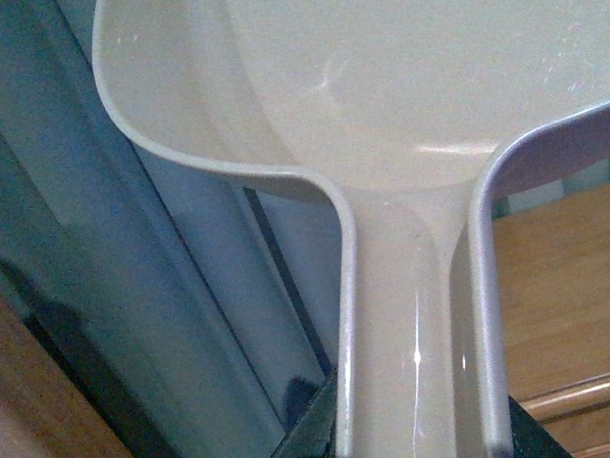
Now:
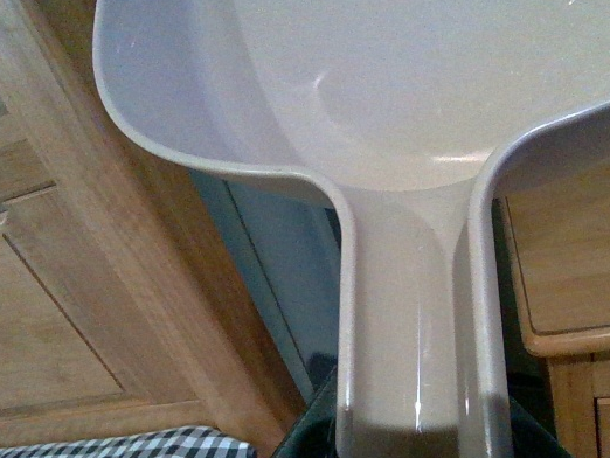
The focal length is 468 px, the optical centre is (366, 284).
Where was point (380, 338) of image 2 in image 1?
moved
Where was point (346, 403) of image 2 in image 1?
moved
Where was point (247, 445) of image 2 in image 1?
out of view
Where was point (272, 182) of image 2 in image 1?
on the gripper
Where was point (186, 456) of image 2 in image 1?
out of view
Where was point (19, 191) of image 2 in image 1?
out of view
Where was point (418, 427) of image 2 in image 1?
moved
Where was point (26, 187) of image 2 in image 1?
out of view
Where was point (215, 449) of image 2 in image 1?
out of view
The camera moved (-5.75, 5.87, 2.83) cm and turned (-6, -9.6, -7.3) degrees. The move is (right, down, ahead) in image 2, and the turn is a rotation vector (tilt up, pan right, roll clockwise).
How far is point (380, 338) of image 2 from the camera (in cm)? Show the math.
In image 1: it moved, so can't triangulate
Depth ≈ 9.0 cm
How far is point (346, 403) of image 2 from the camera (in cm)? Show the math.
In image 1: it moved, so can't triangulate
Depth ≈ 7.8 cm
